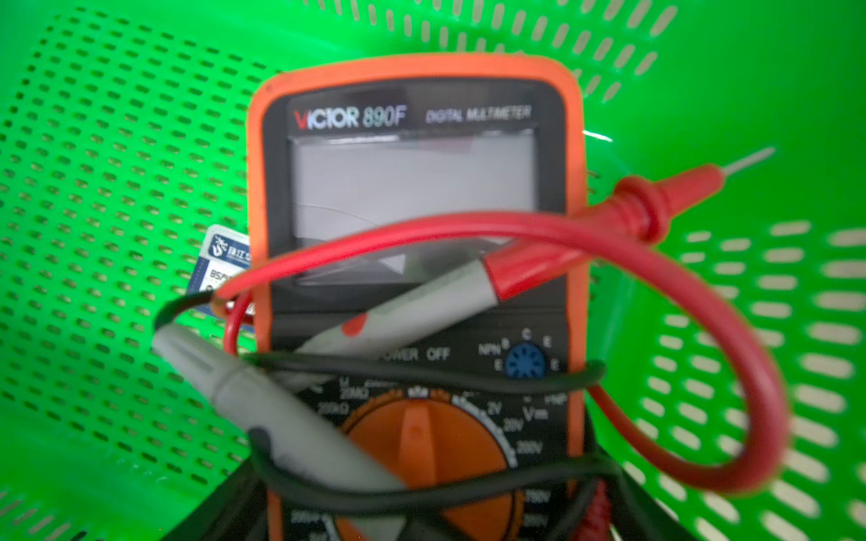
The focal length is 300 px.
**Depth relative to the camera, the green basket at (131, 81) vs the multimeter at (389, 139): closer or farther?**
farther

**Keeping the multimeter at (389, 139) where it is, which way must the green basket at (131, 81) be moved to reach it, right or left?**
right

